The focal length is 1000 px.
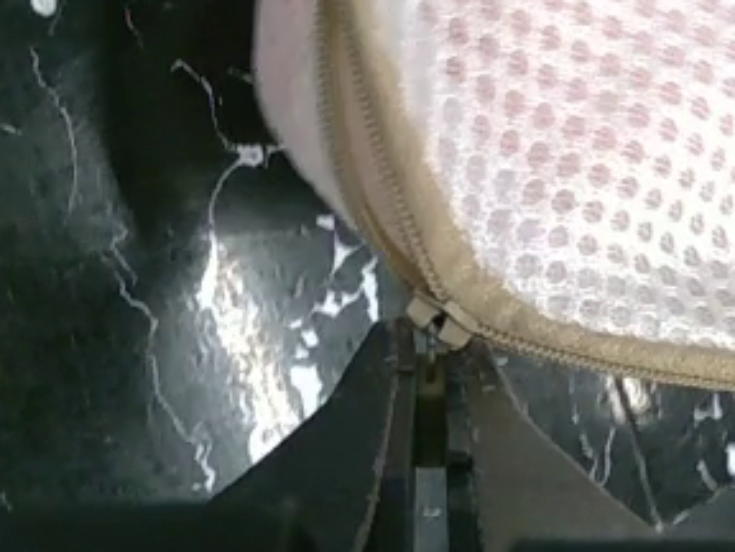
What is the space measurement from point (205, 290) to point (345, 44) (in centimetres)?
12.7

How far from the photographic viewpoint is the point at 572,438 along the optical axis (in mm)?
99

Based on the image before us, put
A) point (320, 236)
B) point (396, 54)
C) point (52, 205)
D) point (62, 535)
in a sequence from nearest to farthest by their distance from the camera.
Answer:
point (62, 535) → point (396, 54) → point (52, 205) → point (320, 236)

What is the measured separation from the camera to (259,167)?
24.6 cm

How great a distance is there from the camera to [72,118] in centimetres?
23.1

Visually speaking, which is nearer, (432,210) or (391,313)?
(432,210)

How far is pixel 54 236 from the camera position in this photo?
0.763 feet

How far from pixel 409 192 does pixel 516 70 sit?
0.86 inches

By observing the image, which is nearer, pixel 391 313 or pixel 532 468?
pixel 532 468

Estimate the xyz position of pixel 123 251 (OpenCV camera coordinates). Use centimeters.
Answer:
(-5.6, -0.6, 23.8)

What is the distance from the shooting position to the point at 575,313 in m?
0.133

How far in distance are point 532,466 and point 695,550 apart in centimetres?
5.5

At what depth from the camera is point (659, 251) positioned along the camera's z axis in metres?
0.135

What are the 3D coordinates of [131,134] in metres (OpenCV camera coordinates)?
(-0.055, -0.033, 0.236)

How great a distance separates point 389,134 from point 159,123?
0.123m

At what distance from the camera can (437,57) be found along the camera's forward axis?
5.03 inches

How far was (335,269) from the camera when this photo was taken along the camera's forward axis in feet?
0.839

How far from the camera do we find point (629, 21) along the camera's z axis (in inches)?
5.14

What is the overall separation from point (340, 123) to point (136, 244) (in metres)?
0.117

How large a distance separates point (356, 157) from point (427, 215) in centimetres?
1.3

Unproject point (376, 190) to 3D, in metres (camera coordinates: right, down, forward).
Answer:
(0.001, -0.011, 0.133)

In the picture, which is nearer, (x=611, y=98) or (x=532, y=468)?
(x=532, y=468)

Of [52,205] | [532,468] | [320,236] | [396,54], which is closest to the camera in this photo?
[532,468]
